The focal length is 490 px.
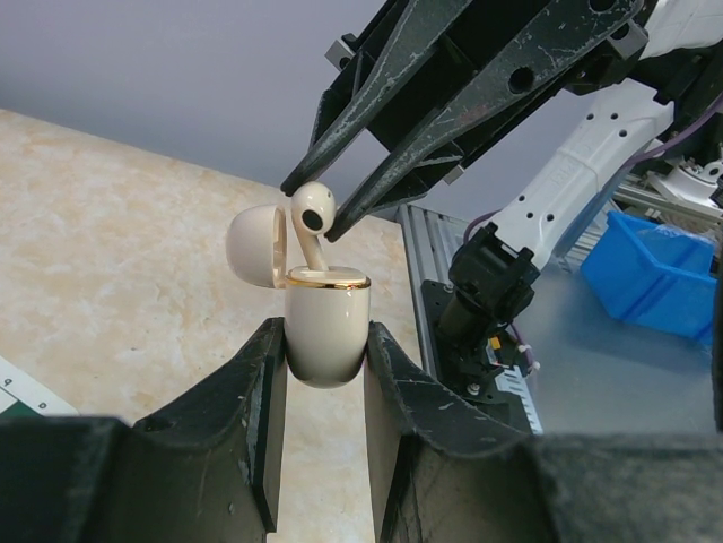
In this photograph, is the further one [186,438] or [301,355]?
[301,355]

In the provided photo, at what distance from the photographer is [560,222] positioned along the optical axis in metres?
0.506

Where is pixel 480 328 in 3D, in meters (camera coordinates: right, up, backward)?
(0.135, -0.066, -0.574)

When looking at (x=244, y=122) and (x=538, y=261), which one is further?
(x=244, y=122)

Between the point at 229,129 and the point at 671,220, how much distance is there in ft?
3.951

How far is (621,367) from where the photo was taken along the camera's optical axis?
703 millimetres

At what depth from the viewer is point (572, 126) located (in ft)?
2.586

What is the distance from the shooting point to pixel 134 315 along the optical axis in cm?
47.5

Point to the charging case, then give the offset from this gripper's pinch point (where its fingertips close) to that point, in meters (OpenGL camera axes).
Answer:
(327, 322), offset (0.003, 0.007, 0.030)

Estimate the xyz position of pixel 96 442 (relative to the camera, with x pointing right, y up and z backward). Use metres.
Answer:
(-0.019, -0.012, -0.033)

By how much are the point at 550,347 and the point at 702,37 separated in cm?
39.5

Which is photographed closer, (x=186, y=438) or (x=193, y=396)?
(x=186, y=438)

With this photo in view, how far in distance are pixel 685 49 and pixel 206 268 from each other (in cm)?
51.7

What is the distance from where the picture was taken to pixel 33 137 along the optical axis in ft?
2.110

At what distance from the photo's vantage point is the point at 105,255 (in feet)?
1.715

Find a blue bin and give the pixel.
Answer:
[667,267]

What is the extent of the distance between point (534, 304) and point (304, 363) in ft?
2.234

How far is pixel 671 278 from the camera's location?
738mm

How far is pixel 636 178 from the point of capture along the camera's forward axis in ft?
4.536
